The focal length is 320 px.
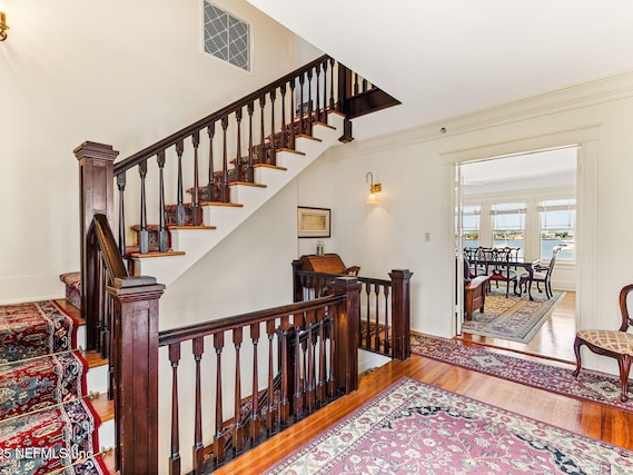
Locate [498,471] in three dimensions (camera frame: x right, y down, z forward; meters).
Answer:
(1.00, 1.27, 1.71)

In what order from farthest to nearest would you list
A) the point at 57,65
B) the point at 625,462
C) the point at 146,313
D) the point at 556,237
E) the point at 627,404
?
the point at 556,237, the point at 57,65, the point at 627,404, the point at 625,462, the point at 146,313

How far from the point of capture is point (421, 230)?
4.14m

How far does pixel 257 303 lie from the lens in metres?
4.11

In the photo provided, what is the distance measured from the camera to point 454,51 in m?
2.43

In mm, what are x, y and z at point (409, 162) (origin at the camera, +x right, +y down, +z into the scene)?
(1252, -995, 4233)

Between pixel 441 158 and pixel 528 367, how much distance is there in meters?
2.45

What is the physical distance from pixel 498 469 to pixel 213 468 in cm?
157

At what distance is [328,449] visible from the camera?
6.29 ft

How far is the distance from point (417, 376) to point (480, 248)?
524 cm

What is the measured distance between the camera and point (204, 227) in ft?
8.68

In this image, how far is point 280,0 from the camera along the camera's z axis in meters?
1.95

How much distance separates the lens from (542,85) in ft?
9.54

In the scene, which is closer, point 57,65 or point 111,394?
point 111,394

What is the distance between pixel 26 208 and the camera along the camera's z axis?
2653 mm

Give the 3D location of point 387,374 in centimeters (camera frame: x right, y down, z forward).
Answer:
(66, 126, 294)

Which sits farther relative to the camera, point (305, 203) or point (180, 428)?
point (305, 203)

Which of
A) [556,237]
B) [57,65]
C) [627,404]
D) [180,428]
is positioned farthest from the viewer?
[556,237]

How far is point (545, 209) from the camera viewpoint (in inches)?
299

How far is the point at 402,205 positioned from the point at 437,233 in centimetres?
64

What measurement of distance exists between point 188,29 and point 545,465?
190 inches

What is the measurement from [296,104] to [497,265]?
4934mm

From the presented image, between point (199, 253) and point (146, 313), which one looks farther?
point (199, 253)
